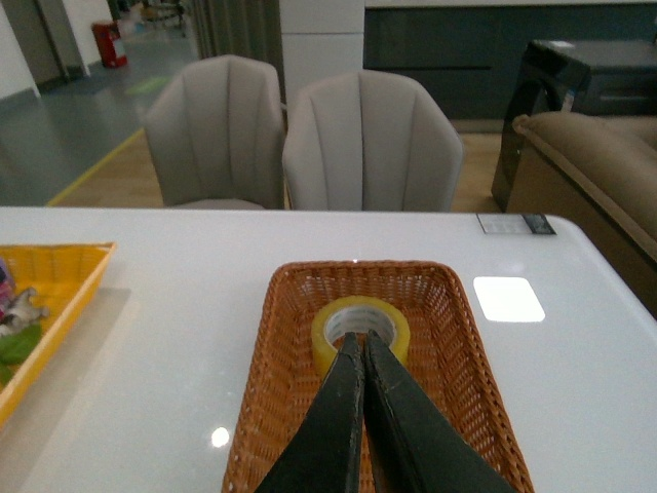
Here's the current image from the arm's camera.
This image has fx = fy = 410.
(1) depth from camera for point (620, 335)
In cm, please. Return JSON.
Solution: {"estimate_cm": 55.5}
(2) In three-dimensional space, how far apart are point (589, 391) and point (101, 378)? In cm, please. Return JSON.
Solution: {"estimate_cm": 58.5}
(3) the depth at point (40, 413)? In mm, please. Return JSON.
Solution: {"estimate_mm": 456}
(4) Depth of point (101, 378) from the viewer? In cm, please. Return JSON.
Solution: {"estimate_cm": 49.5}
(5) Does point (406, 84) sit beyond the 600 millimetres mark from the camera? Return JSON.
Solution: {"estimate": true}
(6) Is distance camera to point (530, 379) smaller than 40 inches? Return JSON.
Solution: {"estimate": true}
